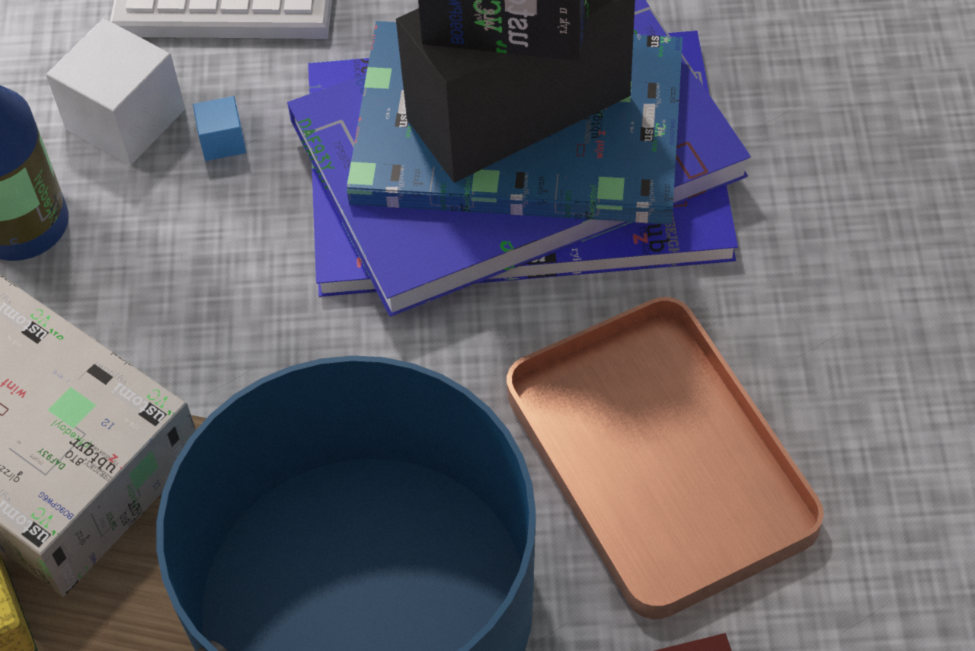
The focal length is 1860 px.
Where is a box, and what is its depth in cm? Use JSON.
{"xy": [510, 90], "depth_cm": 95.5}
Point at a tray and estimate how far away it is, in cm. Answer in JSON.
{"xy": [663, 456], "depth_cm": 94.7}
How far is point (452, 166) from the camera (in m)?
0.98
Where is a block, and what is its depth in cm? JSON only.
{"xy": [219, 128], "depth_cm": 104.6}
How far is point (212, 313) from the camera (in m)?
1.01
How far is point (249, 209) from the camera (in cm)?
104.5
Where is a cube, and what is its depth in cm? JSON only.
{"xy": [116, 91], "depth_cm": 103.0}
